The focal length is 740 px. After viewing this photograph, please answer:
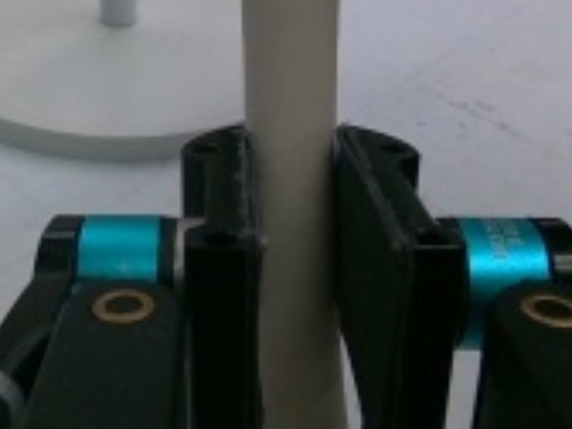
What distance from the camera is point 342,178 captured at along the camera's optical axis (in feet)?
0.315

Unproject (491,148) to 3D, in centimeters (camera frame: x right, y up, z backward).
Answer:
(9.6, 3.2, -35.6)

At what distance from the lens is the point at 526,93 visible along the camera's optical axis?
0.399 m

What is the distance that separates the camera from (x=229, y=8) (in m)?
0.401

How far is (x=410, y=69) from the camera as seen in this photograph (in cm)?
40.0

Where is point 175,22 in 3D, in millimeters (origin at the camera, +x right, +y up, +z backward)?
(-59, 101, -379)

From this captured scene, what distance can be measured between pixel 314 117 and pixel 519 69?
35.3cm

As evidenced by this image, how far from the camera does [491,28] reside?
452 mm

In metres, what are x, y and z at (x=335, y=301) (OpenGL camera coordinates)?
(0.006, -0.011, -0.100)

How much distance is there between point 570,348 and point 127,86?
0.946ft

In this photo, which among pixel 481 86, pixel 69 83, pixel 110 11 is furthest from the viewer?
pixel 481 86

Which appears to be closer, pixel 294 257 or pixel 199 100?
pixel 294 257

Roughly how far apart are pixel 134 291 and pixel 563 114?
359 millimetres

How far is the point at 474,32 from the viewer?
1.462 ft

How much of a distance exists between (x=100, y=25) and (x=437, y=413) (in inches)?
12.95

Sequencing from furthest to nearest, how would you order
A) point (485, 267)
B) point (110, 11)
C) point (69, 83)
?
point (110, 11)
point (69, 83)
point (485, 267)

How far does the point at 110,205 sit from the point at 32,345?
22.3 cm

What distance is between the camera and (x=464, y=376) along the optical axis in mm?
251

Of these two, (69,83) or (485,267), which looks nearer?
(485,267)

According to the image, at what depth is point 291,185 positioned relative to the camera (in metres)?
0.095

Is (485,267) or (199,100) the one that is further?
(199,100)

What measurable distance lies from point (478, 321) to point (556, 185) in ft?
0.926

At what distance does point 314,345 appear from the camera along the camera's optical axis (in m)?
0.099
